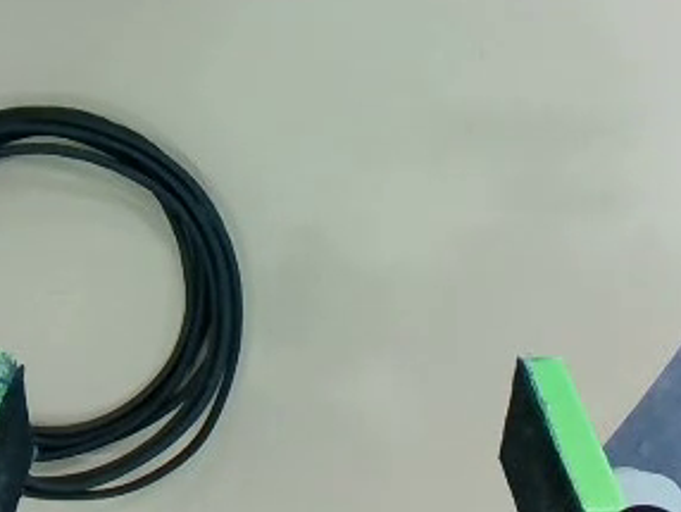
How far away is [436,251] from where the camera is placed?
1.280 ft

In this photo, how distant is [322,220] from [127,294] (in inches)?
3.51

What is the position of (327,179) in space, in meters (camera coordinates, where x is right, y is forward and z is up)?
(-0.005, 0.372, 0.033)

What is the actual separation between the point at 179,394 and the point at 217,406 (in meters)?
0.02

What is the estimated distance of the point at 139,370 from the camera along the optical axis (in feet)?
1.15

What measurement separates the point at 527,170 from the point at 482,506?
0.531 feet

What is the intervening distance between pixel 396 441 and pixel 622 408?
12.6cm

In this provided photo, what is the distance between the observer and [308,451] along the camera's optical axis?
0.38 metres

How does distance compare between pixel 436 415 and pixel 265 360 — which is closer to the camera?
pixel 265 360

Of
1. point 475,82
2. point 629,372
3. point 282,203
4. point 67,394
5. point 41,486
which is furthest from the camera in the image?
point 629,372

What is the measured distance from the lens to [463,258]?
0.39 meters

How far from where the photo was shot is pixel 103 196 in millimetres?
343

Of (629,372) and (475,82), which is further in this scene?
(629,372)

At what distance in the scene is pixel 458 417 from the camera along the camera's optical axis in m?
0.40

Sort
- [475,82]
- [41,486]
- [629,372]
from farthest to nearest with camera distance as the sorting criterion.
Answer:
[629,372], [475,82], [41,486]

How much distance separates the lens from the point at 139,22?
34.4 cm

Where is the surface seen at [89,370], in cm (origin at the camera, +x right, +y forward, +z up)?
(-10.3, 34.5, -4.9)

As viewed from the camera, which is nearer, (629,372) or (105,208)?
(105,208)

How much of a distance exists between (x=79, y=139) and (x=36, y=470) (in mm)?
140

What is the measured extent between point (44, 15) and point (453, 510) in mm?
291

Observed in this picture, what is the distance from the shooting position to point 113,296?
34.7 centimetres

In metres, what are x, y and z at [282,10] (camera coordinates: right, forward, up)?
(-0.024, 0.363, 0.106)

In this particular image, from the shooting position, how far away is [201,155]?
1.165ft
